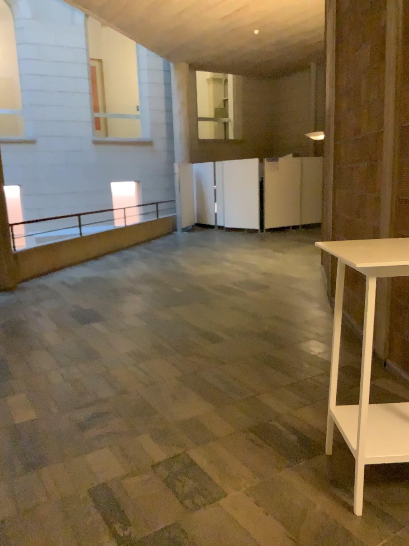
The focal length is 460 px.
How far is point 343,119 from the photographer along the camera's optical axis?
4.62m

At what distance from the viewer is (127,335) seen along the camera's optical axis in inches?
179

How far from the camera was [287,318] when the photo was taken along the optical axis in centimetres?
485

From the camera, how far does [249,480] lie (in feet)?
7.60

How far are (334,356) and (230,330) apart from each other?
221cm

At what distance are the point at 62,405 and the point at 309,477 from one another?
68.3 inches

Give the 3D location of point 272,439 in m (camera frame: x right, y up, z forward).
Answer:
(0.40, -1.00, 2.66)

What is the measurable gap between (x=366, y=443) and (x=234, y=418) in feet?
3.27

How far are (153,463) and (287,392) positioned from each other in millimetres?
1150

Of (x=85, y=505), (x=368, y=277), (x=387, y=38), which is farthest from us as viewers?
(x=387, y=38)

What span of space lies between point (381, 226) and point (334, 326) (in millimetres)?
1607

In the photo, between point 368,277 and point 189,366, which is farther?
point 189,366

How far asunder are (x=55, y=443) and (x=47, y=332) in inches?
84.1

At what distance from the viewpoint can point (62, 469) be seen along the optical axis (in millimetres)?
2465

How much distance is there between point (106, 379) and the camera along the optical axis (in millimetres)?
3537

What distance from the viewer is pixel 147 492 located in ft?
7.40

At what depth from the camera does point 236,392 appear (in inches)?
128

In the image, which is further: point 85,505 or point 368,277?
point 85,505

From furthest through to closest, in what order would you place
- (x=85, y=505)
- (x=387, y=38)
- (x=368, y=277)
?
(x=387, y=38) → (x=85, y=505) → (x=368, y=277)

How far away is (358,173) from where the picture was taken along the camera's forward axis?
4.36 meters

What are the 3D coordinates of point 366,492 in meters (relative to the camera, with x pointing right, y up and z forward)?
(0.78, -1.09, 2.20)

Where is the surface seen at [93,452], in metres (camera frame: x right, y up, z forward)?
(-0.63, -1.05, 2.61)
